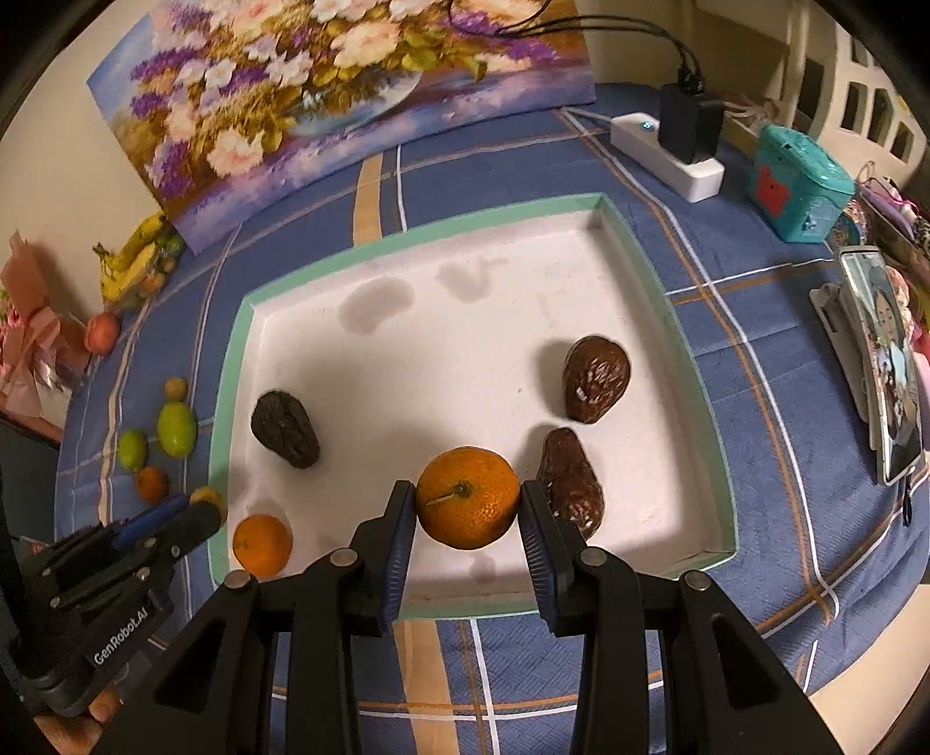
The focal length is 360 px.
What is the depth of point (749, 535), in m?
0.13
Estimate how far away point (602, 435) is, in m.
0.17
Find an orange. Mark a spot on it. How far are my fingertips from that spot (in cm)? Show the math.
Where the fingertips would meet: pixel (466, 496), depth ≈ 12.9 cm
Orange: pixel (466, 491), depth ≈ 10.5 cm
Forward = object depth - fingertip depth = 10.5 - 12.9 = -2.4 cm
Right of the fingertips ≈ 0.0 cm
Down from the fingertips ≈ -0.8 cm
Total distance = √(forward² + right² + down²) = √((-2.4)² + 0.0² + (-0.8)²) = 2.5 cm
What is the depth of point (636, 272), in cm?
18.9
